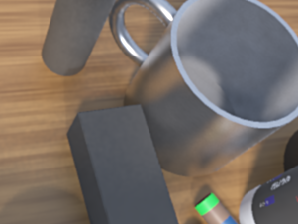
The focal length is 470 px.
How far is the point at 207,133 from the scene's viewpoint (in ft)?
0.82

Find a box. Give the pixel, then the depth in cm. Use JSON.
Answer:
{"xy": [124, 188], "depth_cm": 24.9}

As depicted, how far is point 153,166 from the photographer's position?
0.855 ft

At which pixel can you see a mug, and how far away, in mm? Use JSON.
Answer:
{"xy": [222, 66], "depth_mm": 327}

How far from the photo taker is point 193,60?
331mm

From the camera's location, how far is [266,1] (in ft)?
1.32

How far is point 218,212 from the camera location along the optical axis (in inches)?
11.15
